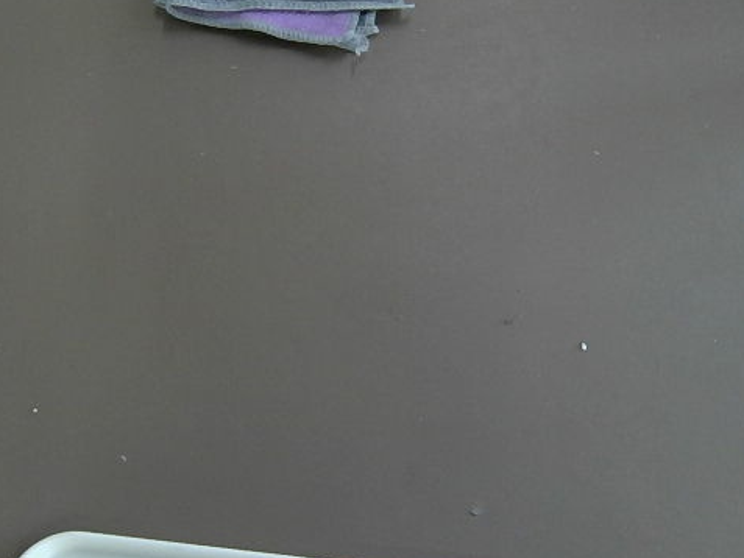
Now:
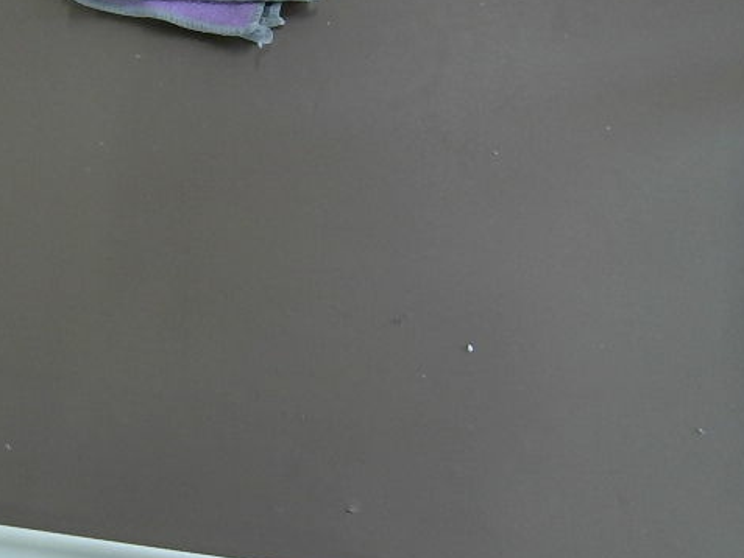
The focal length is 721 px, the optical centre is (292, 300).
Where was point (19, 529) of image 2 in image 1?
[142, 540]
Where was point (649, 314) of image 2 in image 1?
out of view
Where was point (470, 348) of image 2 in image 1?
[583, 347]
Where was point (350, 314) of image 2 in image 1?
[461, 316]
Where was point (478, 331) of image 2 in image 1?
[590, 329]
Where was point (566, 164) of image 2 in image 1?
[668, 162]
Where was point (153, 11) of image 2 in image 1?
[249, 23]
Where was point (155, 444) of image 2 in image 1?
[272, 452]
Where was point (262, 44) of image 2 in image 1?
[360, 52]
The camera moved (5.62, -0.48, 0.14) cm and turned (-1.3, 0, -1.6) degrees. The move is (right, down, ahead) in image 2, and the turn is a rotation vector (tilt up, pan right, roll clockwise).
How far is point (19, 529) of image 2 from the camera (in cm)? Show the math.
Same point in image 1: (142, 540)
Lens distortion: small
With the camera's turn undone = (142, 540) rotated by (1.3, 0, 1.6) degrees = (137, 518)
Shift in x = 137 - 19 = 118 px
Pixels from centre = 137 - 292 = -155 px
Depth = (focal length * move right - pixels from centre * move ahead) / shift = (721 * 5.62 - (-155) * 0.14) / 118 = (4052.02 - (-21.7)) / 118 = 4073.72 / 118 = 34.5 cm
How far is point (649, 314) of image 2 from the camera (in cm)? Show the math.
Same point in image 1: out of view, so can't triangulate
Estimated depth ~ 35.4 cm
